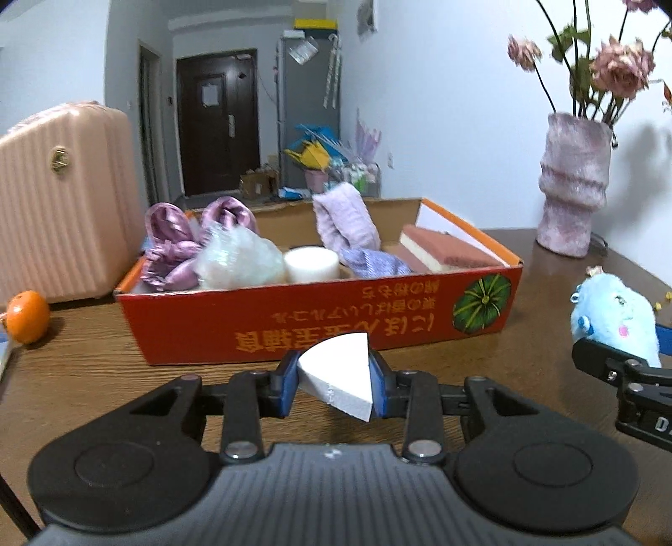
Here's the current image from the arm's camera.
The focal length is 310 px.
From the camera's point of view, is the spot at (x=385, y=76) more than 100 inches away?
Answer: no
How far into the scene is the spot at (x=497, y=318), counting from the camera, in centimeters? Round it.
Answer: 26 centimeters
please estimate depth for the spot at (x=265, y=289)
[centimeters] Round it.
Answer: 21 centimeters
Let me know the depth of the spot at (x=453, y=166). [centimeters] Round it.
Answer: 114 centimeters
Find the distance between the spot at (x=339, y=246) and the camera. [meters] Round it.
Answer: 0.38 meters
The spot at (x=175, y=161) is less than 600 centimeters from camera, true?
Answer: yes
